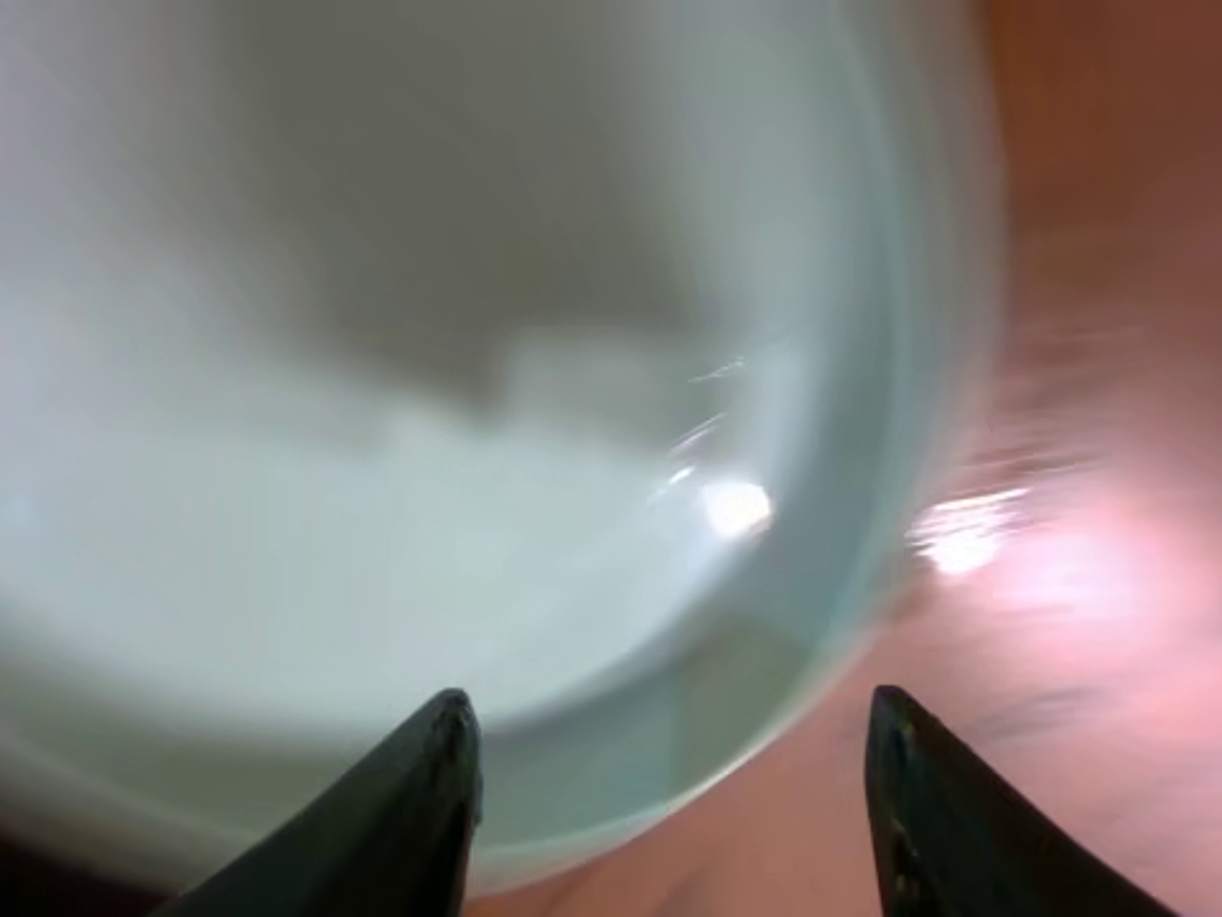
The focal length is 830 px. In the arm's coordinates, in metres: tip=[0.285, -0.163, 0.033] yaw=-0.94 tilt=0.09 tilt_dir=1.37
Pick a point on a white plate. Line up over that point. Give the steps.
White plate: at (416, 319)
Spot straight below the gripper: (677, 563)
Offset right in the image ≈ -0.040 m
Offset up in the image ≈ 0.042 m
Image right, in the arm's axes = (cos(yaw), sin(yaw)) = (cos(-0.94), sin(-0.94)) = (0.590, -0.808)
Image up, in the arm's axes = (-sin(yaw), cos(yaw)) = (0.808, 0.590)
Move = offset right × image right + offset up × image up = -0.040 × (0.590, -0.808) + 0.042 × (0.808, 0.590) = (0.010, 0.057) m
Target = tip + move = (0.285, -0.163) + (0.010, 0.057) = (0.295, -0.106) m
Distance to move = √(0.010² + 0.057²) = 0.058 m
Lined up before moving (within 0.02 m)? 0.058 ≥ 0.02, so no
